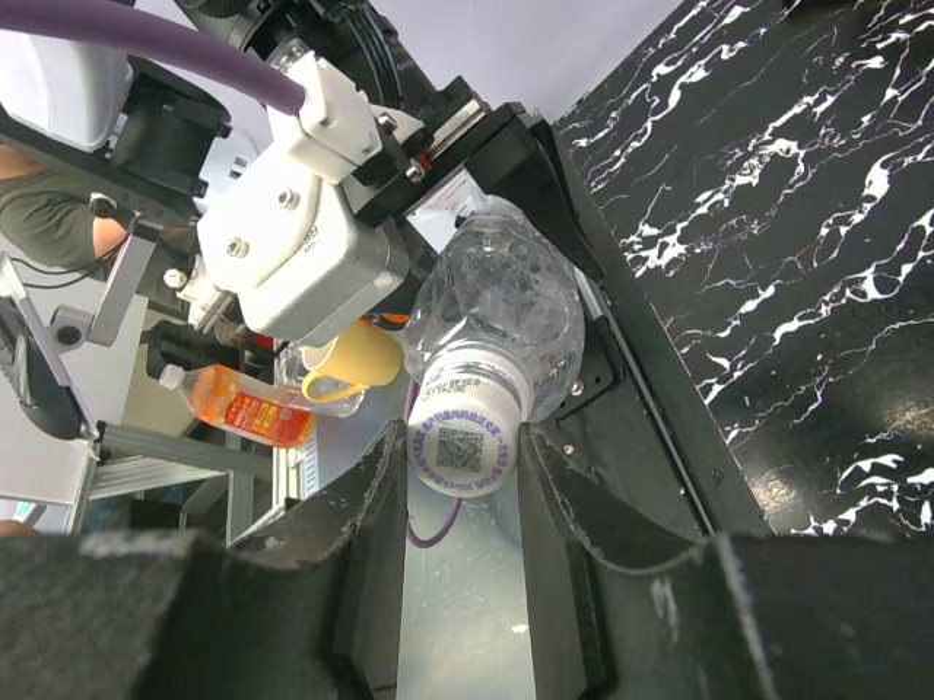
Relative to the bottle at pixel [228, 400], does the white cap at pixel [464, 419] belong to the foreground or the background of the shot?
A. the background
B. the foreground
B. the foreground
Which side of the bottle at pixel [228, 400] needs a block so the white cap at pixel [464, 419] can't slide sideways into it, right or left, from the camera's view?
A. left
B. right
B. right
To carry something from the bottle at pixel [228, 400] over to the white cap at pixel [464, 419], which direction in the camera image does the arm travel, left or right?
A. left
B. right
B. right
